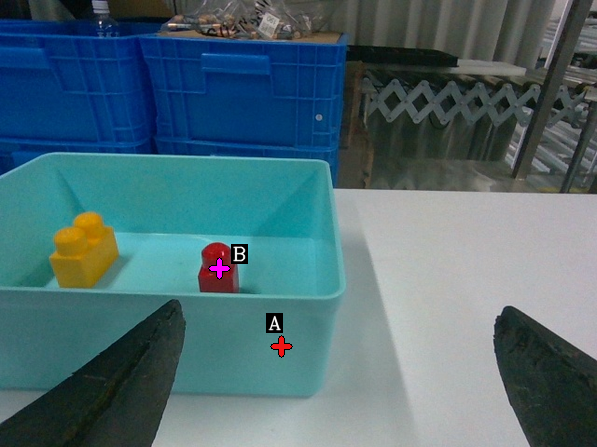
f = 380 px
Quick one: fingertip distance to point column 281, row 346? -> 13.7 centimeters
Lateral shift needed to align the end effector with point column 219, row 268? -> 8.2 centimeters to the left
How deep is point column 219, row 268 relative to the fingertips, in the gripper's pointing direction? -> 18.3 centimeters
